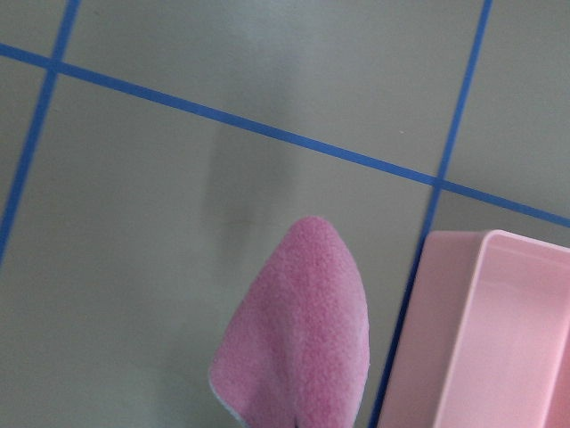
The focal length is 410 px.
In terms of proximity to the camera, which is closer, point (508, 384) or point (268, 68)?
point (268, 68)

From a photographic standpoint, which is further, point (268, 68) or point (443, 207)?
point (443, 207)

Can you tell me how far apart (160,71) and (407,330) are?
0.367 metres

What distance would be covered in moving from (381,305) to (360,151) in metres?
0.170

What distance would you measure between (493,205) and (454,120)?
0.357ft

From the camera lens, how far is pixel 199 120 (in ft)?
1.312

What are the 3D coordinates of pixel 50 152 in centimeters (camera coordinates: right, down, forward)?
(-21.4, -5.5, 37.3)

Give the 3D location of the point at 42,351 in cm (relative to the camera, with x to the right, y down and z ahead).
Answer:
(-22.6, 12.9, 38.1)

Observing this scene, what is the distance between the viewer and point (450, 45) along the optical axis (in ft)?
1.488

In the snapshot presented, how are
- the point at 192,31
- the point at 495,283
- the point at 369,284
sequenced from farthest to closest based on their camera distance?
1. the point at 495,283
2. the point at 369,284
3. the point at 192,31

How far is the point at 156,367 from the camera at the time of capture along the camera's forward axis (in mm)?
404

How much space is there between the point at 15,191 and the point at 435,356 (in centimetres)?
41.4

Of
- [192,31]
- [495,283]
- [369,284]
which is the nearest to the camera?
[192,31]

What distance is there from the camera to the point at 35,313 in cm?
37.8

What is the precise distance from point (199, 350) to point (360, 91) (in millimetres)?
314

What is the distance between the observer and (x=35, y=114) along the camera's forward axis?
1.211 ft

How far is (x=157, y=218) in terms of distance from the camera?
0.396 meters

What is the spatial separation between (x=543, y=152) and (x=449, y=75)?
0.152m

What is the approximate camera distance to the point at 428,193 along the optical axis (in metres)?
0.457

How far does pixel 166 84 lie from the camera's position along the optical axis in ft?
1.286

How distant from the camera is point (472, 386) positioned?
1.578ft

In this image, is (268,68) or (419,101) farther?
(419,101)

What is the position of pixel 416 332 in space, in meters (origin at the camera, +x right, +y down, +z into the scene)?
(0.136, 0.124, 0.429)
